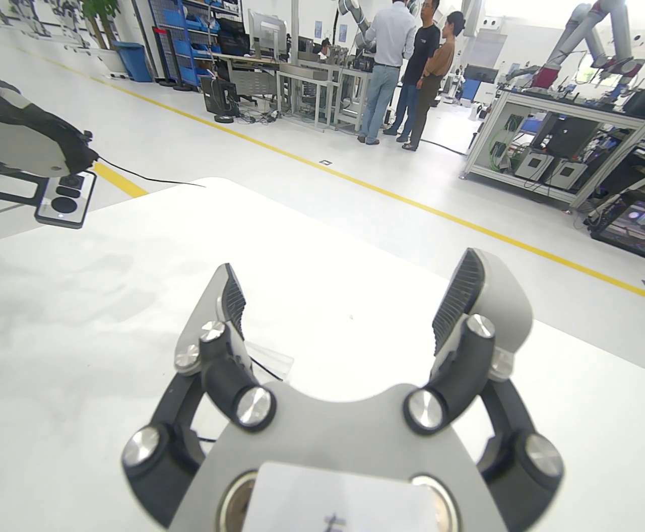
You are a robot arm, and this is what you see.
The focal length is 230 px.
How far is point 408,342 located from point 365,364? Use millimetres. approximately 76 mm
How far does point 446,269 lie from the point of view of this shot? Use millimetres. approximately 1548 mm
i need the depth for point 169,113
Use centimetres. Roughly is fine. approximately 308 cm
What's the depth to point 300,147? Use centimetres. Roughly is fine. approximately 292 cm
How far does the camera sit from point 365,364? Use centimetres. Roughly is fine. approximately 29 cm
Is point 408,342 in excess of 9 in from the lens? yes
